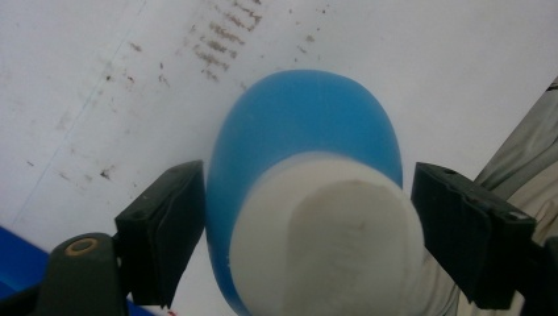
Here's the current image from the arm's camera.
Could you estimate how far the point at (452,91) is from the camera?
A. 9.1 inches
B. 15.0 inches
A.
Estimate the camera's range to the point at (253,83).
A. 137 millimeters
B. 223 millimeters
B.
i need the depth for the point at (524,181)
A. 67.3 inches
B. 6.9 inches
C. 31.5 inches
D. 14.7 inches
D.
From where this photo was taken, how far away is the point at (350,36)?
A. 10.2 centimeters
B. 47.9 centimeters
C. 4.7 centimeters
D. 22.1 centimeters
D.
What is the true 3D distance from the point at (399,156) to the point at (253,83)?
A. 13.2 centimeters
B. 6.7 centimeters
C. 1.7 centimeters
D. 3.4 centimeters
A.
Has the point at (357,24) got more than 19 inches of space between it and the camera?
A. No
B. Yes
A.
